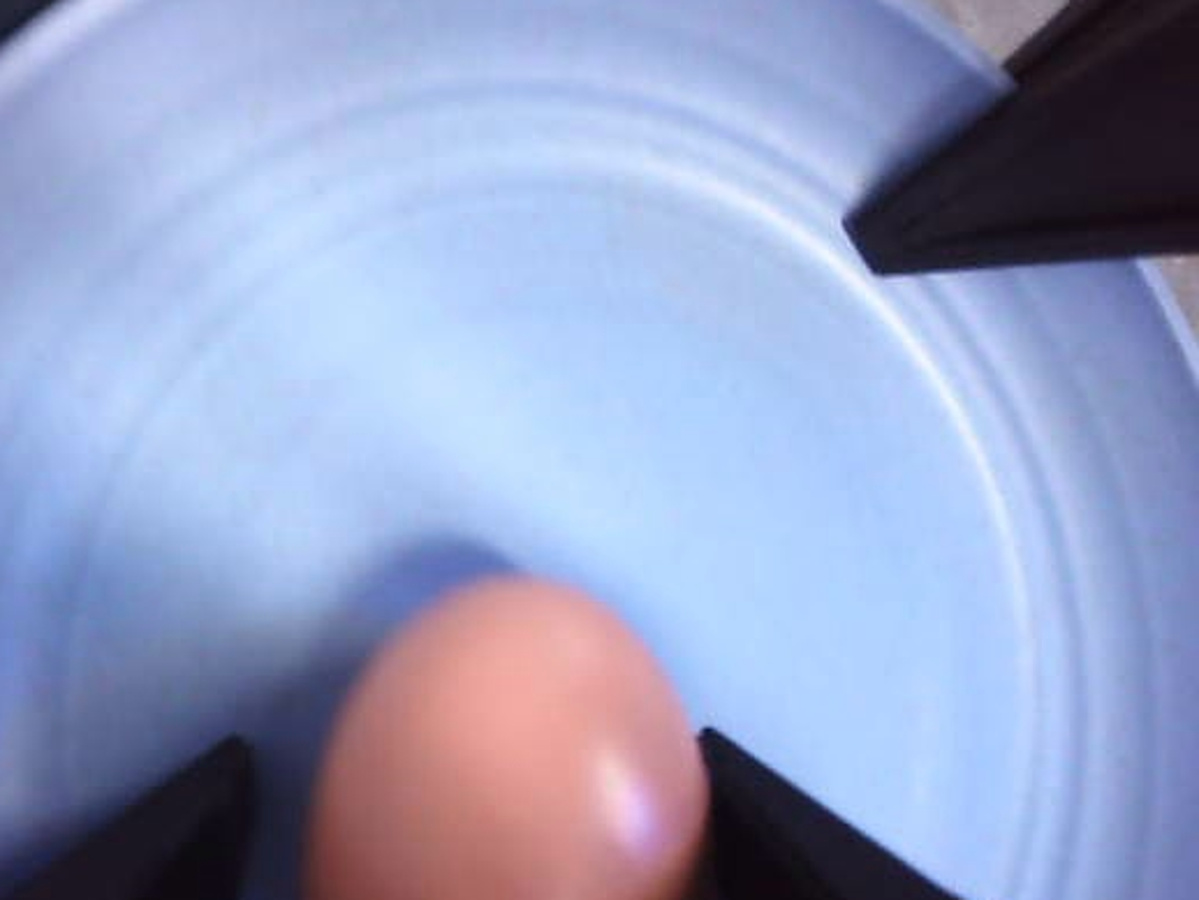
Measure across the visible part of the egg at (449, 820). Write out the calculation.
Actual span ≈ 4.1 cm
Opposite edges: (309, 820), (704, 820)
Span in pixels = 704 − 309 = 395 px
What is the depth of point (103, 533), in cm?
12.7
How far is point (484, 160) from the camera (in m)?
0.142
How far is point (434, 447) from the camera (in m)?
0.142
